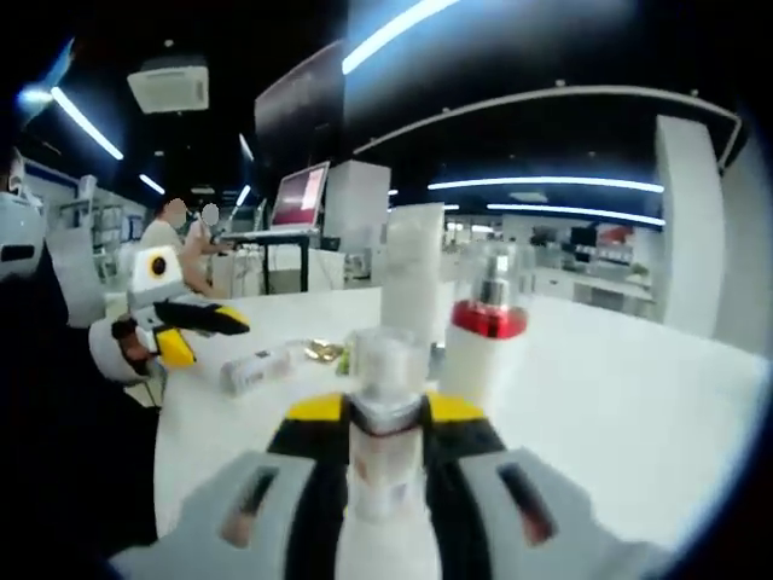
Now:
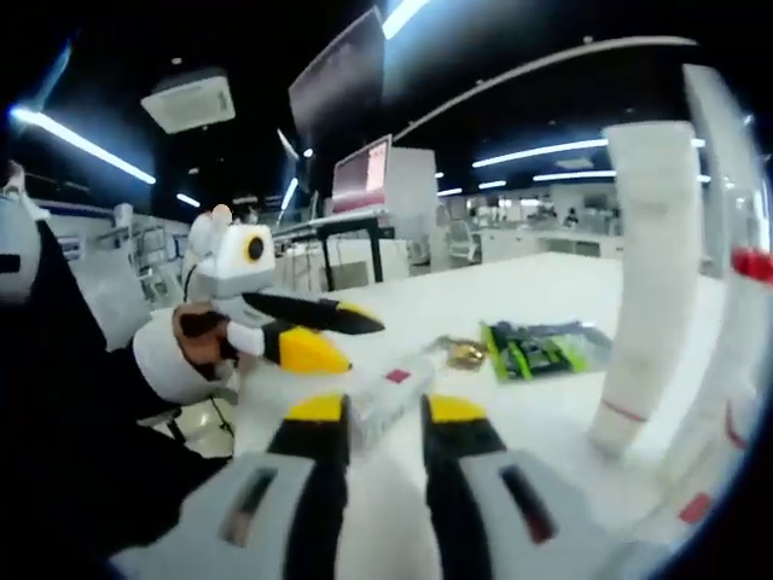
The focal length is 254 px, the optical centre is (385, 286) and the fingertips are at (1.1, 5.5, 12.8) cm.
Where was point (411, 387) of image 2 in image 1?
[267, 362]
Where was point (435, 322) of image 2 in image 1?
[318, 328]
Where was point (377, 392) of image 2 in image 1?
[244, 361]
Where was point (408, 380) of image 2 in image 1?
[267, 357]
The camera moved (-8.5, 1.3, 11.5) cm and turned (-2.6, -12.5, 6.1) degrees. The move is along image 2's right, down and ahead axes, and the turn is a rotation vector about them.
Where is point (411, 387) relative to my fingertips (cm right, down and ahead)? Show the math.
Same point in image 1: (267, 362)
Lens distortion: too large to triangulate
Depth ≈ 17.0 cm
Right of the camera ≈ 1.8 cm
Down from the camera ≈ 7.2 cm
From the fingertips = (right, down, depth) - fingertips = (1.8, 7.2, 17.0) - (1.1, 5.5, 12.8) = (0.7, 1.7, 4.2) cm
Is that point where the fingertips would close? no
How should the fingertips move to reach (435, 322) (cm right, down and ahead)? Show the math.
Same point in image 1: (318, 328)
Lens distortion: small
With the camera's turn undone = (318, 328) rotated by (2.6, 12.5, -6.1) degrees = (379, 319)
Shift in x = 379 - 435 = -56 px
Pixels from centre = 379 - 385 = -6 px
Depth = (focal length × move right - pixels from centre × move ahead) / shift = (254 × (-8.5) - (-6) × 11.5) / (-56) = (-2159 - (-69)) / (-56) = -2090 / (-56) = 37.3 cm
Right of the camera ≈ 7.5 cm
Down from the camera ≈ 5.3 cm
From the fingertips = (right, down, depth) - fingertips = (7.5, 5.3, 37.3) - (1.1, 5.5, 12.8) = (6.4, -0.2, 24.5) cm
Is that point where the fingertips would close? no
